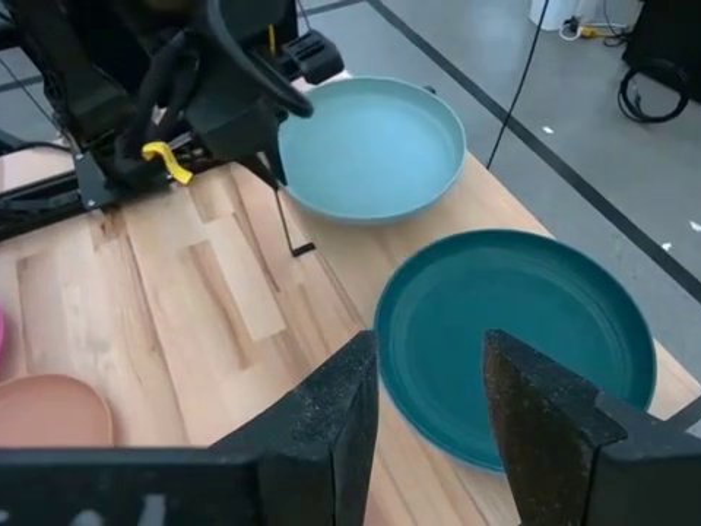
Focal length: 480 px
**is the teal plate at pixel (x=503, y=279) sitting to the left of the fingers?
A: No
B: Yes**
A

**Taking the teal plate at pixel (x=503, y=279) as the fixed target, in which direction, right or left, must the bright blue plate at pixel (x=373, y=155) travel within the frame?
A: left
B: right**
B

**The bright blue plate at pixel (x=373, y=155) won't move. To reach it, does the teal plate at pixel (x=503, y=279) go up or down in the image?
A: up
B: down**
A

